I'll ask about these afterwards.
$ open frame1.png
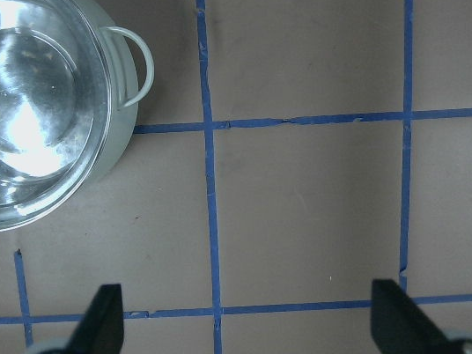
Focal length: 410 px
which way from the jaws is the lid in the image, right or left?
Left
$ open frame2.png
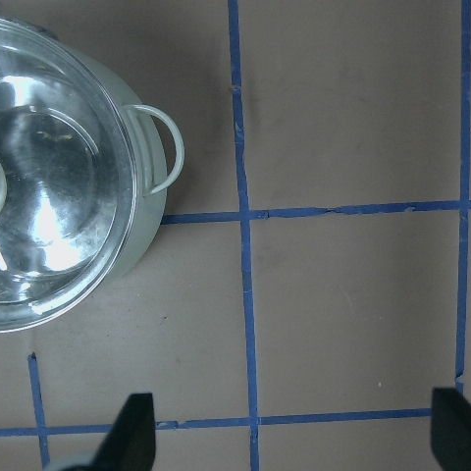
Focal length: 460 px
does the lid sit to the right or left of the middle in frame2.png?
Left
